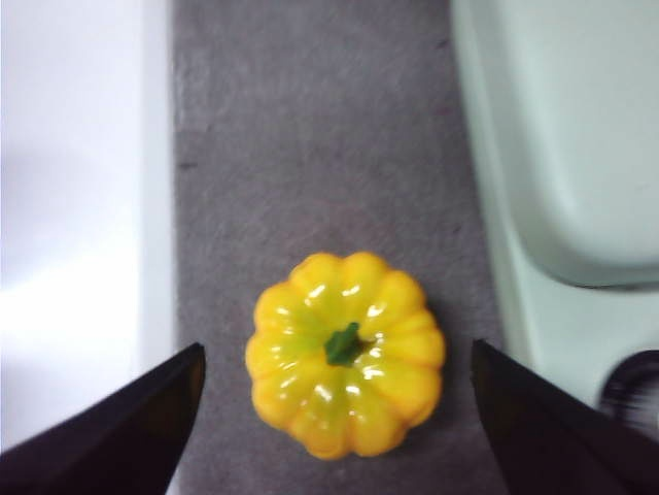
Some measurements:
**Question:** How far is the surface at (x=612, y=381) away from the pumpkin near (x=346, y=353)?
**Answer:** 9.3 centimeters.

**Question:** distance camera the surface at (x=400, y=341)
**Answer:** 17.0 centimeters.

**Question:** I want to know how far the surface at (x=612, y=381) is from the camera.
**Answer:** 16.3 centimeters.

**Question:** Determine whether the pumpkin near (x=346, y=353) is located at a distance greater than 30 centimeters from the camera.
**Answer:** No.

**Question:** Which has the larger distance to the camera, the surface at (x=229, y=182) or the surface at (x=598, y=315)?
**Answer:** The surface at (x=229, y=182).

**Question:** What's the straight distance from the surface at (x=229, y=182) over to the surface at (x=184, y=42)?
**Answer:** 8.8 centimeters.

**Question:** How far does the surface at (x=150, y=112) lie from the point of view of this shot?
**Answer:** 25.0 centimeters.

